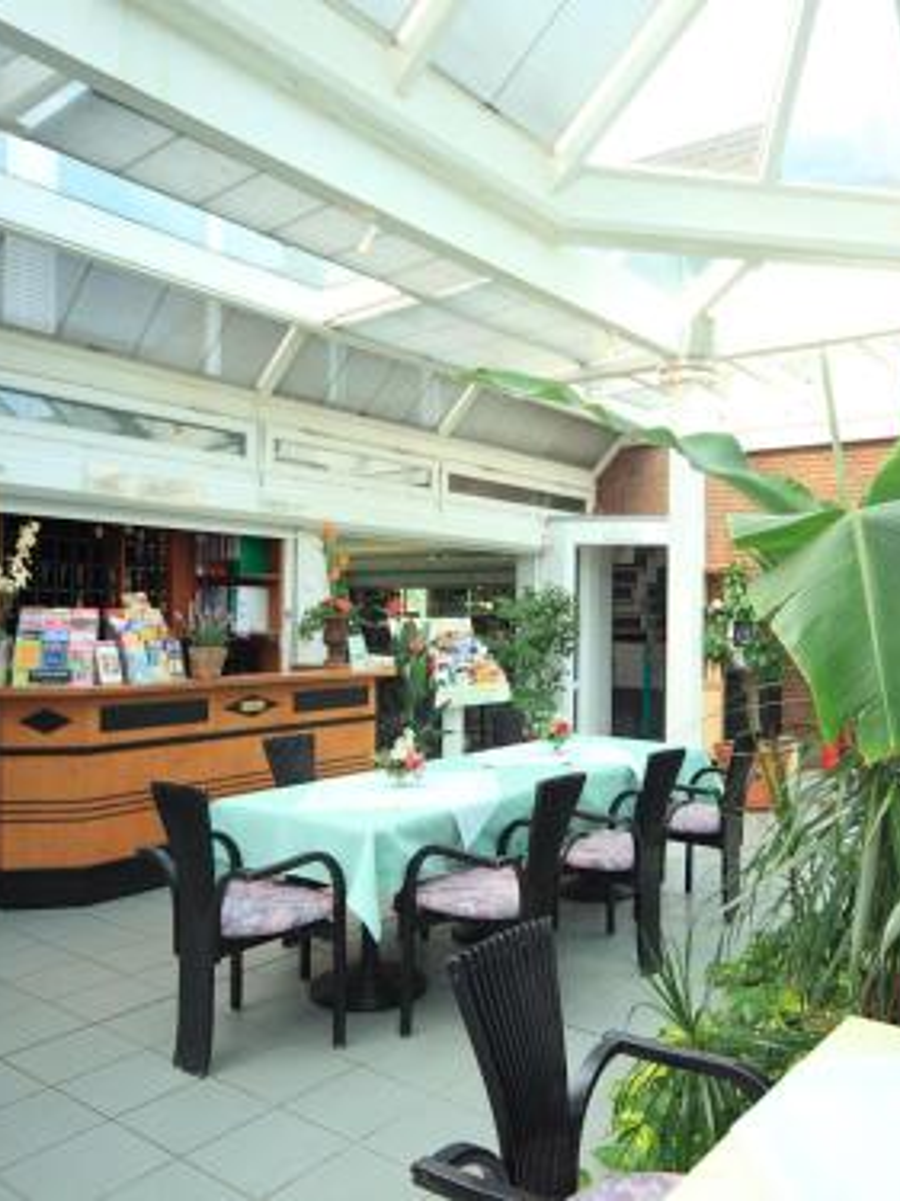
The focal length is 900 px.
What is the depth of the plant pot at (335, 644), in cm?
721.5
